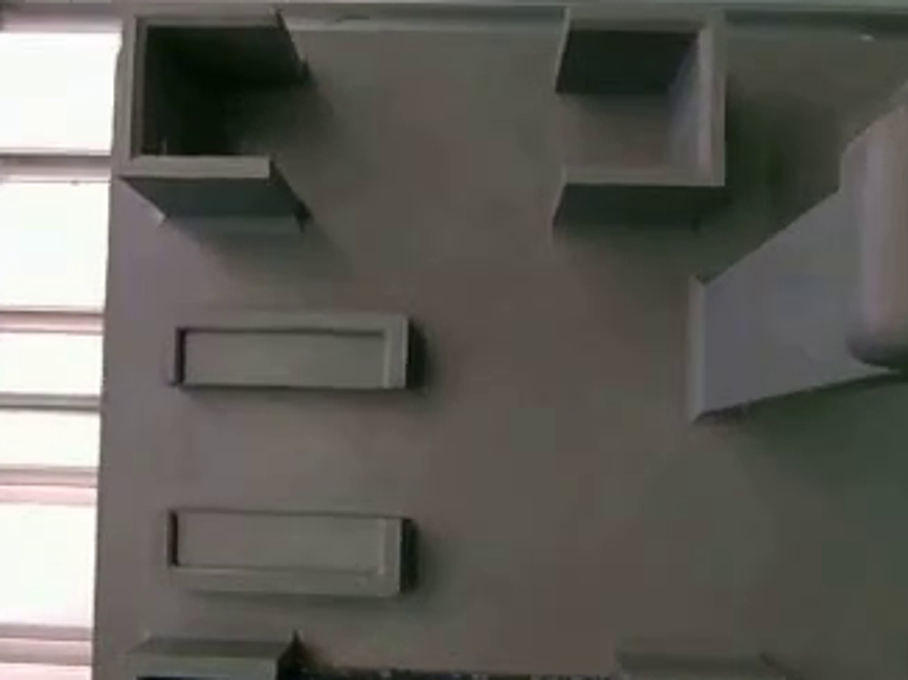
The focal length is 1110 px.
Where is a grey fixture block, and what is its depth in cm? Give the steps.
Location: (229, 351)
Opposite edges: (170, 351), (409, 351)
Span in the image = 409 - 170 = 239 px
Actual span ≈ 5.6 cm
Depth = focal length * actual span / span in the image = 1110 * 5.6 / 239 = 26.0 cm
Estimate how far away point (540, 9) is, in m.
0.27
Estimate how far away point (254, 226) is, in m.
0.27
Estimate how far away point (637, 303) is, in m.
0.26
